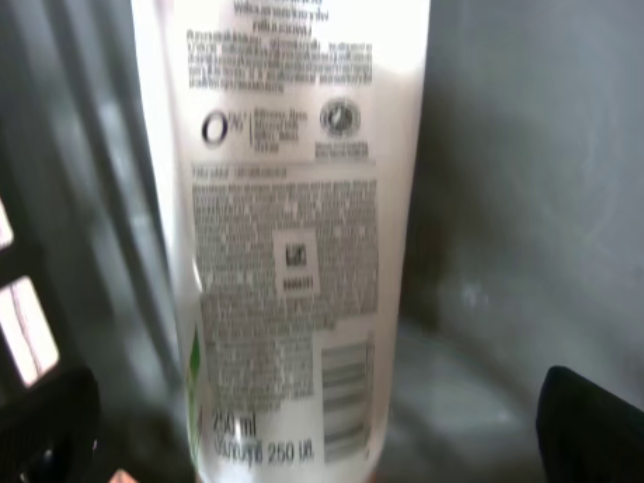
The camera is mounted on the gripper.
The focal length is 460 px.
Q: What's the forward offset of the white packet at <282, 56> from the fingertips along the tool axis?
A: Along the tool axis, the white packet at <282, 56> sits beyond the tool tip by 2.2 centimeters.
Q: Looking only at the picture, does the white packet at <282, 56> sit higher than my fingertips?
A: Yes.
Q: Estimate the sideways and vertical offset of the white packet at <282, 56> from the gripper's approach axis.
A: To line the gripper up with the white packet at <282, 56> in its own frame, it should move 0.4 centimeters left and 6.4 centimeters up.
